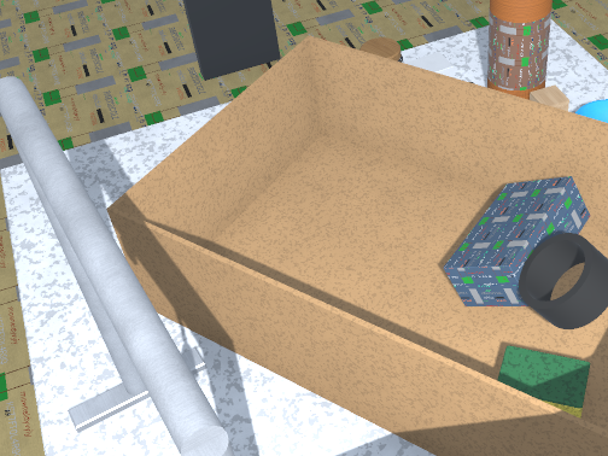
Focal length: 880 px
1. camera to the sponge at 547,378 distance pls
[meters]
About 0.930 metres from the camera.
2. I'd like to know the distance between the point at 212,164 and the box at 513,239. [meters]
approx 0.394 metres
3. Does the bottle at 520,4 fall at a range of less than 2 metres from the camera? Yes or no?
Yes.
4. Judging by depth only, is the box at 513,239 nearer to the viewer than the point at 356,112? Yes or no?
Yes.
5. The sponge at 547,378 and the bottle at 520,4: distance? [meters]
About 0.542 metres.
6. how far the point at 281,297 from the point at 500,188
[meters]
About 0.421 metres apart.
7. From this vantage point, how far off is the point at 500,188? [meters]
The camera is 1.186 metres from the point at 500,188.
